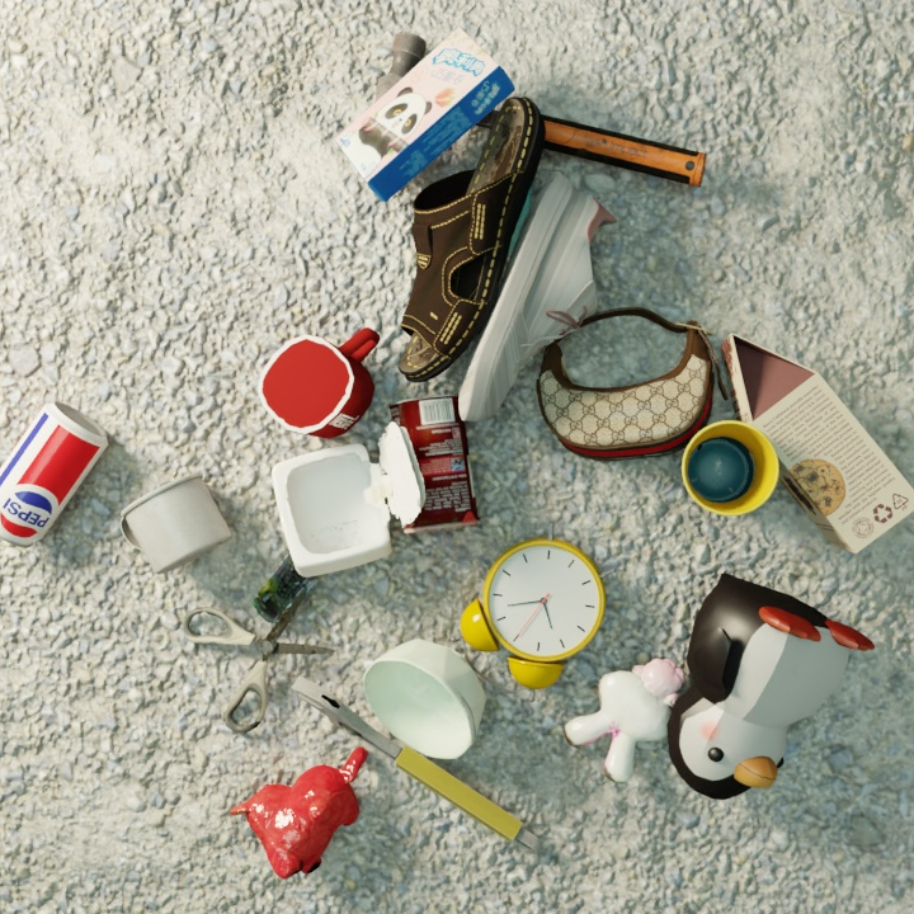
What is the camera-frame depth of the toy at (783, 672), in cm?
101.5
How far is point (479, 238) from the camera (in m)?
0.991
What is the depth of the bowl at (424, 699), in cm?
106.2
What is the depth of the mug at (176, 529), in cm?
110.7
